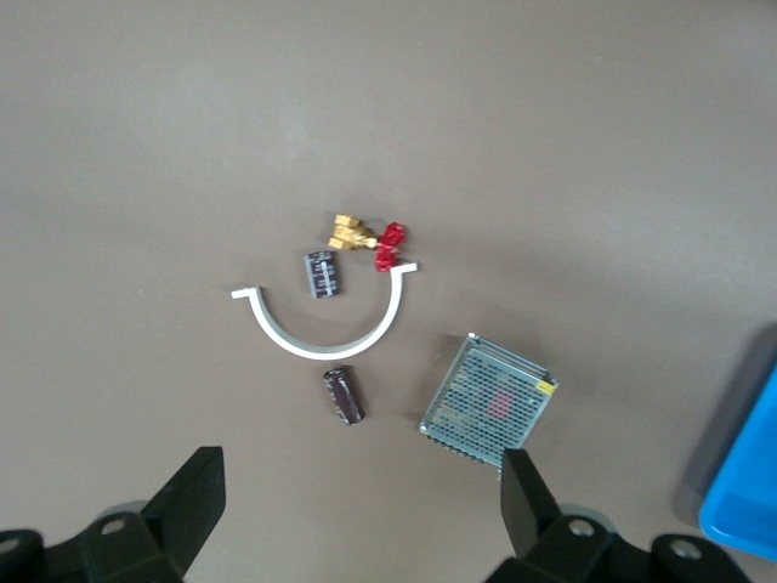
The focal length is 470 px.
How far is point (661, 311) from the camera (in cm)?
51.0
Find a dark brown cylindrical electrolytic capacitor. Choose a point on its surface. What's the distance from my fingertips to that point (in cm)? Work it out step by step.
Where the fingertips would meet: at (362, 474), depth: about 16.4 cm
Dark brown cylindrical electrolytic capacitor: at (338, 383), depth: about 51.9 cm
Forward = object depth - fingertip depth = 51.9 - 16.4 = 35.5 cm
Right of the fingertips: about -5.0 cm
Down from the fingertips: about 3.3 cm
Distance = sqrt(forward^2 + right^2 + down^2) = sqrt(35.5^2 + (-5.0)^2 + 3.3^2) = 36.0 cm
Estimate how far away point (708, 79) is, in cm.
46.0
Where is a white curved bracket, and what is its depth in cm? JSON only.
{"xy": [308, 351], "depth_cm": 51.5}
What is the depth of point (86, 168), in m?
0.500
